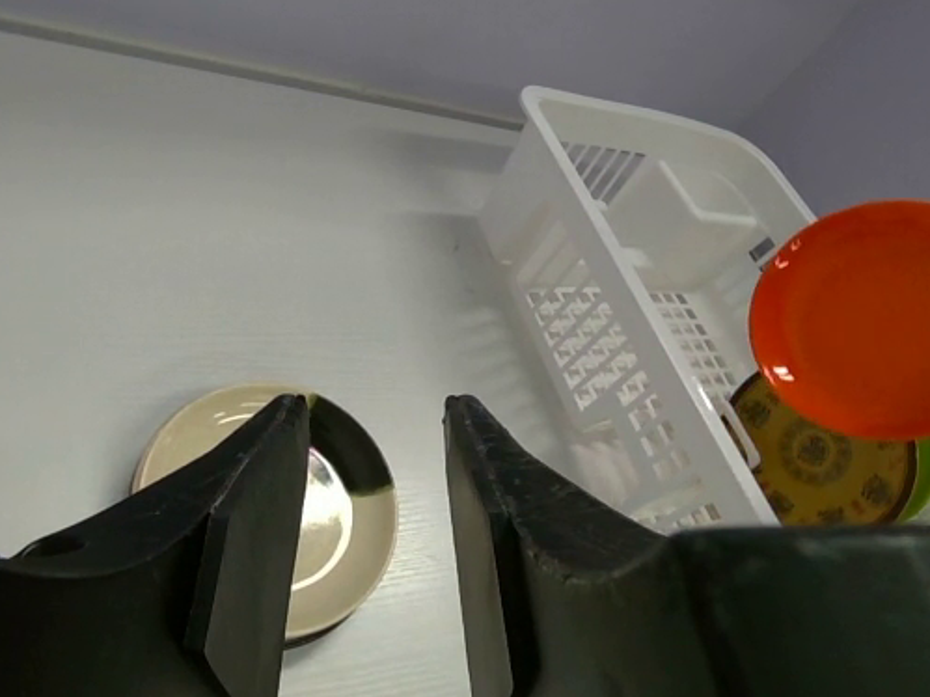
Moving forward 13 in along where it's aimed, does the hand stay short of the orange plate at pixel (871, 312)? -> No.
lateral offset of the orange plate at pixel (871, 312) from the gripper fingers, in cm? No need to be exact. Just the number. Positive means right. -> +29
